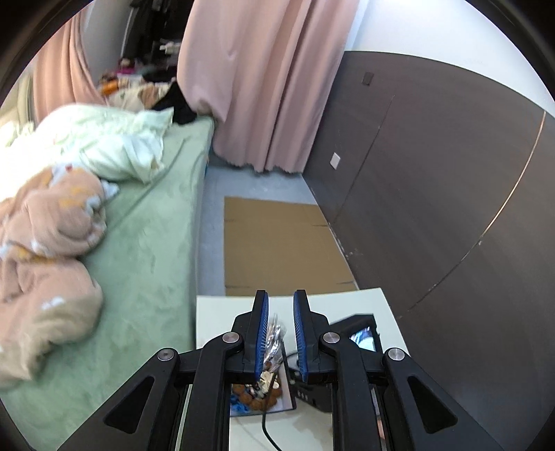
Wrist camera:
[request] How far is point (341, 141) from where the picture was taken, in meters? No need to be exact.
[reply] ~1.24 meters.
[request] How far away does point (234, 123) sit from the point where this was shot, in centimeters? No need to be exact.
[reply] ~131 centimeters.
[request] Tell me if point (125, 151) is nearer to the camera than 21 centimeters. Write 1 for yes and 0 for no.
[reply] 0
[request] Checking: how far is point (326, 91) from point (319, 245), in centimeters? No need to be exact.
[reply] ~111 centimeters.
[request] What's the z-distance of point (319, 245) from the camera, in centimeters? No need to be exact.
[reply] ~124 centimeters.
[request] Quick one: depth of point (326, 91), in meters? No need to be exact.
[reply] ~1.25 meters.
